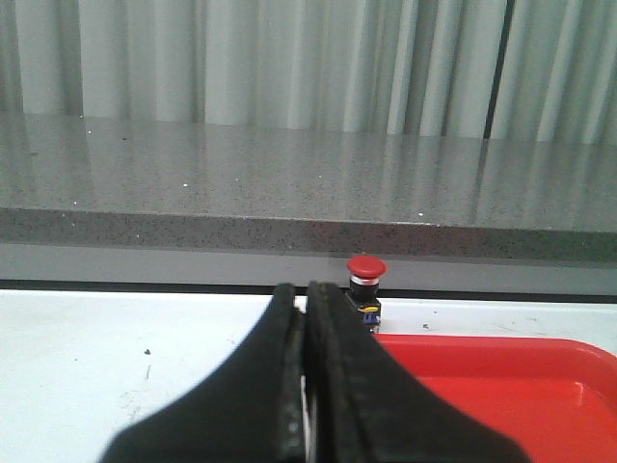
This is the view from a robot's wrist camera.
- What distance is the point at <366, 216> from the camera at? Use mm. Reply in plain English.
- Close to 542mm.
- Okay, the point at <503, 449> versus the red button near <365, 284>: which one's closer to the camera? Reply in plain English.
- The point at <503, 449>.
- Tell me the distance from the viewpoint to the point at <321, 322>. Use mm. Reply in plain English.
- Its depth is about 99mm.
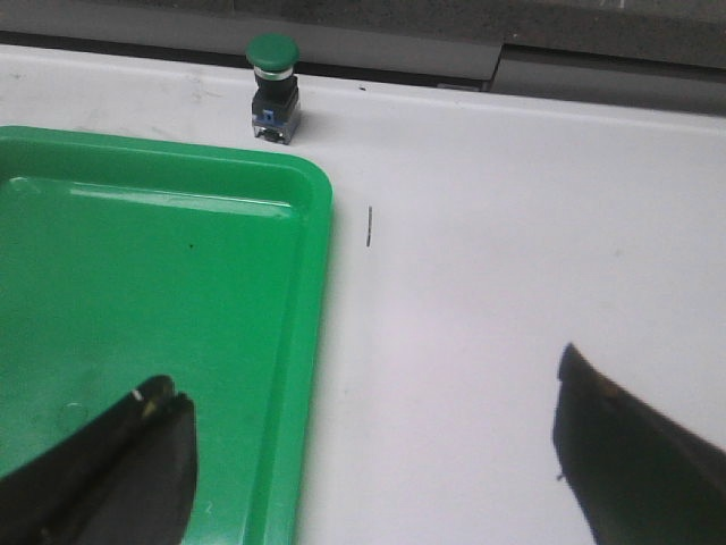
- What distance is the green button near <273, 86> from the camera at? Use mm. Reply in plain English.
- Close to 417mm.
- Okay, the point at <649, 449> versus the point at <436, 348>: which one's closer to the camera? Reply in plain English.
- The point at <649, 449>.
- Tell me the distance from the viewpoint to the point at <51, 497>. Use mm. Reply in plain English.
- Its depth is about 71mm.
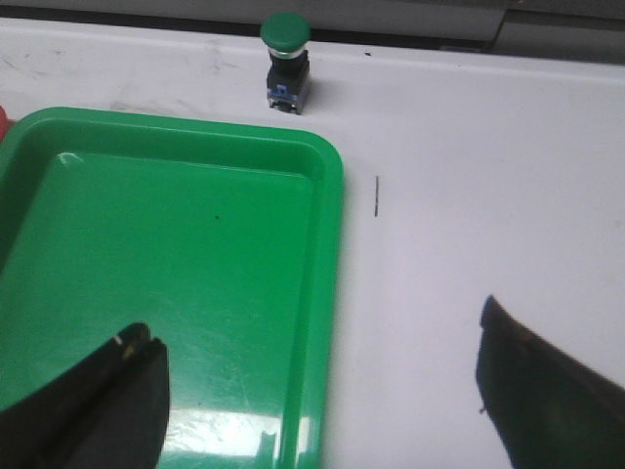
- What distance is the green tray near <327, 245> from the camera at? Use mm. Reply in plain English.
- Close to 334mm.
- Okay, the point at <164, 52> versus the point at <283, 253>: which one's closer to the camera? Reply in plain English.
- The point at <283, 253>.
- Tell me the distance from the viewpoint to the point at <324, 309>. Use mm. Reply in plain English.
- Its depth is about 312mm.
